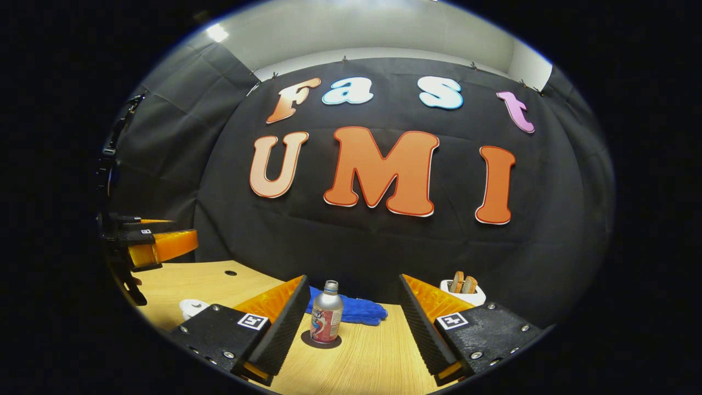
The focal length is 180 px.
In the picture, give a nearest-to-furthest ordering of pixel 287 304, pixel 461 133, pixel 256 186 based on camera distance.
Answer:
pixel 287 304
pixel 461 133
pixel 256 186

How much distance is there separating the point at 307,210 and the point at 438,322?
1.905 ft

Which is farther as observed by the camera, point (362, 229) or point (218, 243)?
point (218, 243)

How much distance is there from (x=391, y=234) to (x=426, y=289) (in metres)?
0.422

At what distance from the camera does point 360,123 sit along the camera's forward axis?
0.598 meters

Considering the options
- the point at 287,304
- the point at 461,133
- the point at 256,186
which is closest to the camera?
the point at 287,304

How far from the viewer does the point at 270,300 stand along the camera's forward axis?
9.1 centimetres

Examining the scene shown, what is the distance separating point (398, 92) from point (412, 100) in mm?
84

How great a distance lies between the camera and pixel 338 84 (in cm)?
70.3

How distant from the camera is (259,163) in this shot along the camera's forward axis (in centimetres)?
68.4

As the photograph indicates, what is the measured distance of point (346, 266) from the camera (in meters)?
0.556

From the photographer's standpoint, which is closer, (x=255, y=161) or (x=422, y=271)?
(x=422, y=271)

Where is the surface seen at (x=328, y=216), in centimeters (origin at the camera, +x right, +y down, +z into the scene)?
(-7.9, 5.4, 58.4)

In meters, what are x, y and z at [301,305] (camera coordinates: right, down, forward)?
(-0.039, 0.090, 0.109)

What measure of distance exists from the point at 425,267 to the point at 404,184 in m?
0.304

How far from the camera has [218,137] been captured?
2.533 ft

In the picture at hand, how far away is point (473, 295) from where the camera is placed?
11.53 inches

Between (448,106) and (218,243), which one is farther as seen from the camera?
(218,243)

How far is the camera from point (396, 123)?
0.560m

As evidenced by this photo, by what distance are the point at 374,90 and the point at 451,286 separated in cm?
87.8

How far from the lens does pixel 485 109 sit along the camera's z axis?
1.525ft

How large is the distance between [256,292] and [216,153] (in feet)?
2.936

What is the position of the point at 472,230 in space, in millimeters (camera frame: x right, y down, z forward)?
(365, 96, 440)
